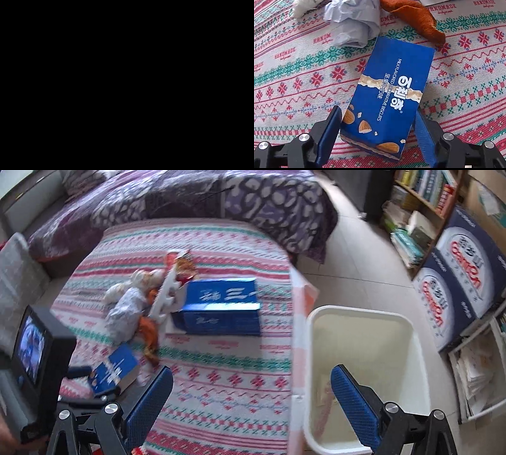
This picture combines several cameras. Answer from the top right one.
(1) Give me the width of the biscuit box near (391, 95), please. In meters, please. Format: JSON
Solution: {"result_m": 0.050}
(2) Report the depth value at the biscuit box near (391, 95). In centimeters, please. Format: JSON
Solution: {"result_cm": 10.8}
